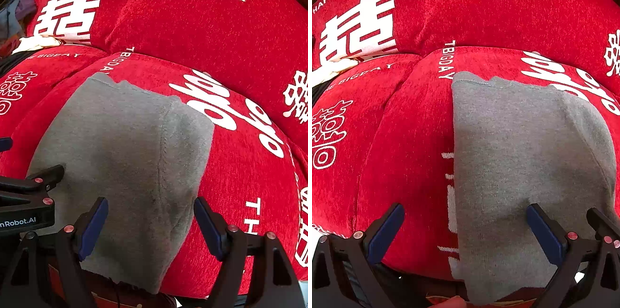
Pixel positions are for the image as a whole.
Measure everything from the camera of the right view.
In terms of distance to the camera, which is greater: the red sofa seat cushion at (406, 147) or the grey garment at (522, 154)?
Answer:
The red sofa seat cushion.
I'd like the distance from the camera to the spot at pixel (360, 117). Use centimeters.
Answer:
Approximately 22.3 cm.
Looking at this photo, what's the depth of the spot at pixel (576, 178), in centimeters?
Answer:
Approximately 11.6 cm.
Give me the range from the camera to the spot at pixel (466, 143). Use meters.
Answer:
Approximately 0.134 m.
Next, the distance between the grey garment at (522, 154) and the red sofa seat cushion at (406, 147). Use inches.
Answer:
Approximately 5.7 in.
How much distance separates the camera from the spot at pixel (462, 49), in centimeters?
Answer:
Approximately 32.7 cm.
